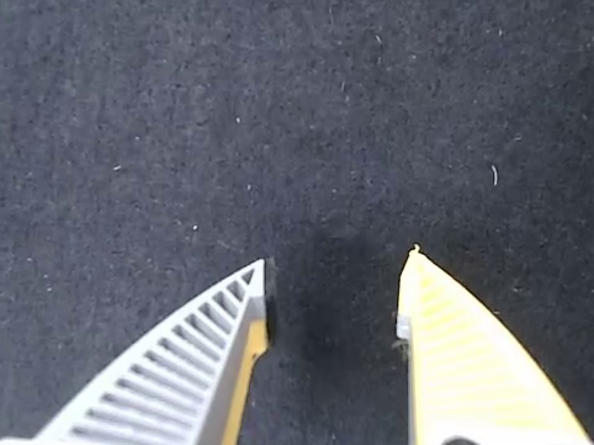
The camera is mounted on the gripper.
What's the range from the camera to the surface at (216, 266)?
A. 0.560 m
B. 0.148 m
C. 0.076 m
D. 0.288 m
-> B
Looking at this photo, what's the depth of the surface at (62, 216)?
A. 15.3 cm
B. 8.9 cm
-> A
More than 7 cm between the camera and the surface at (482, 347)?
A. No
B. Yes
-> B
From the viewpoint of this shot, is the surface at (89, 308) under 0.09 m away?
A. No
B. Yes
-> A
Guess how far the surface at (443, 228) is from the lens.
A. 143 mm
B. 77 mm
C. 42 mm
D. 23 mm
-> A
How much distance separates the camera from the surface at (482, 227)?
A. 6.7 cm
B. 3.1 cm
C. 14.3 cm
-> C
